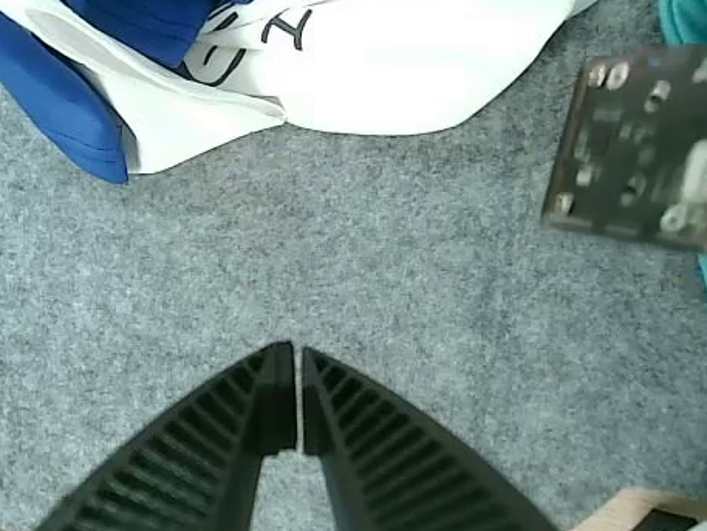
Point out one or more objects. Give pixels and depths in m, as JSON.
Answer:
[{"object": "white shirt", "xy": [432, 23], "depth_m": 0.209}, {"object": "grey mat", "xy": [78, 304], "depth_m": 0.306}]

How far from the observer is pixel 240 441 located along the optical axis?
104 mm

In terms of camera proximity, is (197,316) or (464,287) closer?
(464,287)

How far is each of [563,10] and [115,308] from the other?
213mm

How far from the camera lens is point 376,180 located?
10.26 inches

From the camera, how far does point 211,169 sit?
0.925ft

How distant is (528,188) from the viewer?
24.4 cm

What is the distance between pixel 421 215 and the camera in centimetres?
25.6

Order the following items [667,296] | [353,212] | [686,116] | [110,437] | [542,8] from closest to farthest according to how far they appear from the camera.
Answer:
1. [686,116]
2. [542,8]
3. [667,296]
4. [353,212]
5. [110,437]

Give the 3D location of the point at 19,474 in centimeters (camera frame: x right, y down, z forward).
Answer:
(-15.4, 9.6, 32.1)

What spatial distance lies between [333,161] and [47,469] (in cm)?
19.2

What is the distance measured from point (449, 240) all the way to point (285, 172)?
0.070m

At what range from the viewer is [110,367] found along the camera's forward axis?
30.3cm

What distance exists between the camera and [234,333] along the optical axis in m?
0.283

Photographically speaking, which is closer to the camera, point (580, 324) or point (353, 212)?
point (580, 324)

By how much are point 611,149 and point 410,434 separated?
71 millimetres

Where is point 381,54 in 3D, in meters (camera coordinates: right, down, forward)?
(0.009, -0.067, 0.222)

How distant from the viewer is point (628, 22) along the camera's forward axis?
0.231m
